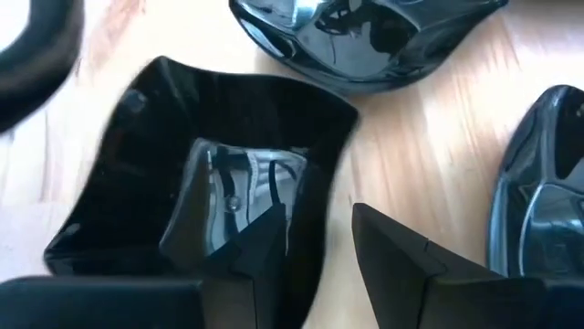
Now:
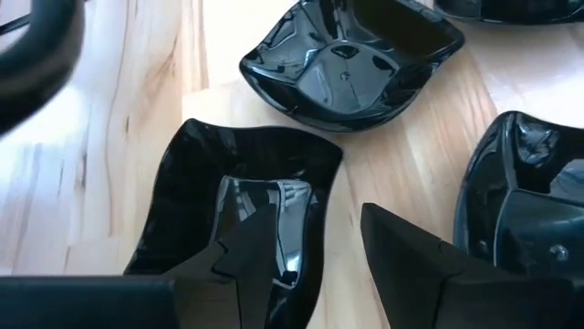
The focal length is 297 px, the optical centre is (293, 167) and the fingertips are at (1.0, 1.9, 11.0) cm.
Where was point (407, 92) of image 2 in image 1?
[430, 58]
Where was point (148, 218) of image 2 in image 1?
[88, 184]
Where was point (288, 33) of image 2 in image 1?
out of view
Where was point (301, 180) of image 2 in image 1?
[296, 152]
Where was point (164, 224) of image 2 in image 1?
[110, 193]
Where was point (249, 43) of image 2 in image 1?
out of view
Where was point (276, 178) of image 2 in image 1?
[264, 147]
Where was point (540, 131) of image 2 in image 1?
out of view
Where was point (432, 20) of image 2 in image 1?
out of view
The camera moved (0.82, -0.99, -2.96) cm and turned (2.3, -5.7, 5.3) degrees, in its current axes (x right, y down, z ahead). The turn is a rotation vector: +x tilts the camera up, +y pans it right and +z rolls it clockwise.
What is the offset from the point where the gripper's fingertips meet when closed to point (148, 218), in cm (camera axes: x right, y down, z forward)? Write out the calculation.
Match in image 1: (88, 184)
Lens distortion: small
With the camera's turn undone = (88, 184) rotated by (-2.3, 5.7, -5.3) degrees = (131, 211)
Disparity in x = 131 - 148 = -17 px
Pixels from centre = 131 - 293 = -162 px
Depth = (focal length · move right - pixels from centre · move ahead) / disparity = (297 · 0.82 - (-162) · (-2.96)) / (-17) = (243.54 - 479.52) / (-17) = -235.98 / (-17) = 13.9 cm
Right of the camera = (x - centre x) · depth / focal length = (148 - 293) · 13.9 / 297 = -6.8 cm
Down from the camera = (y - centre y) · depth / focal length = (218 - 167) · 13.9 / 297 = 2.4 cm
From the fingertips = (right, down, depth) - fingertips = (-6.8, 2.4, 13.9) - (1.0, 1.9, 11.0) = (-7.8, 0.5, 2.9) cm
Would the fingertips close on that exact spot? no
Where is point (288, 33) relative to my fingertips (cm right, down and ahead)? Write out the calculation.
Match in image 1: out of view, so can't triangulate
Depth by eye ≈ 16.1 cm
Right of the camera = (x - centre x) · depth / focal length = (288 - 293) · 16.1 / 297 = -0.3 cm
Down from the camera = (y - centre y) · depth / focal length = (33 - 167) · 16.1 / 297 = -7.3 cm
From the fingertips = (right, down, depth) - fingertips = (-0.3, -7.3, 16.1) - (1.0, 1.9, 11.0) = (-1.3, -9.2, 5.1) cm
Would the fingertips close on that exact spot? no
